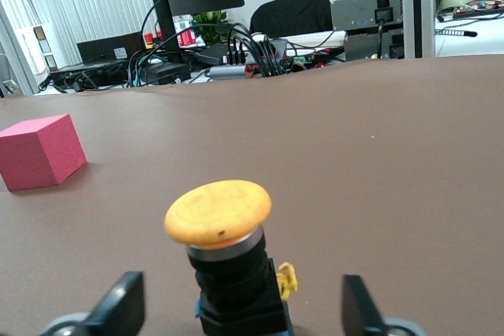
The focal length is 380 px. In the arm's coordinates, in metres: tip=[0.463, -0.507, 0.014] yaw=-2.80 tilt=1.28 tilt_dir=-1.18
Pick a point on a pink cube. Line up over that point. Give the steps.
Pink cube: pixel (36, 152)
Going straight down, the gripper lands at: (243, 299)
Error right in the image ≈ -0.216 m
Error up in the image ≈ 0.219 m
Image right, in the arm's axes = (cos(yaw), sin(yaw)) = (cos(-2.80), sin(-2.80)) = (-0.942, -0.335)
Image up, in the arm's axes = (-sin(yaw), cos(yaw)) = (0.335, -0.942)
Move = error right × image right + error up × image up = -0.216 × (-0.942, -0.335) + 0.219 × (0.335, -0.942) = (0.277, -0.134) m
New position = tip + move = (0.463, -0.507) + (0.277, -0.134) = (0.740, -0.641) m
Length of the move = √(0.277² + (-0.134)²) = 0.308 m
Lined up already (within 0.02 m)? 0.308 ≥ 0.02, so no
